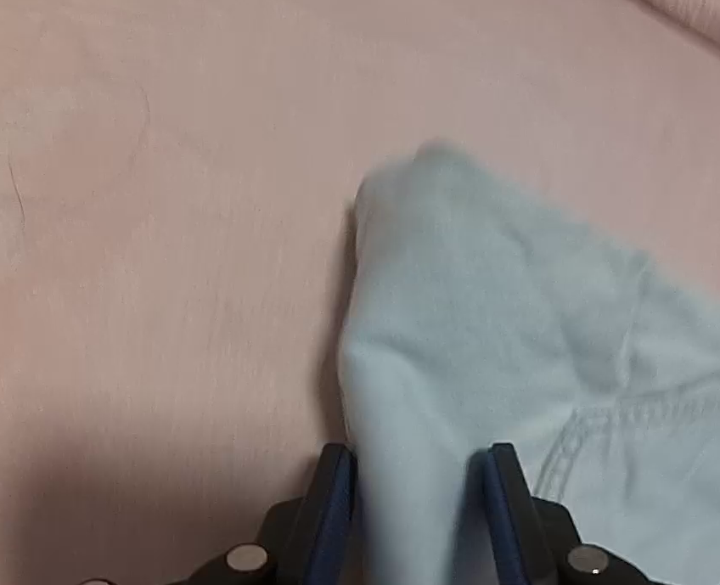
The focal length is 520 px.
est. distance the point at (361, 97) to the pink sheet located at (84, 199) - 12.4 centimeters
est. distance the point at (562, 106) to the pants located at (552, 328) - 19.1 centimeters
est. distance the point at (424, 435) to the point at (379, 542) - 2.7 centimeters
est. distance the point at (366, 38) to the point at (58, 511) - 24.6 centimeters
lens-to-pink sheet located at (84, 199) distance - 14.9 centimeters
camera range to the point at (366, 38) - 25.0 centimeters
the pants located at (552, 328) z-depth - 14.1 centimeters
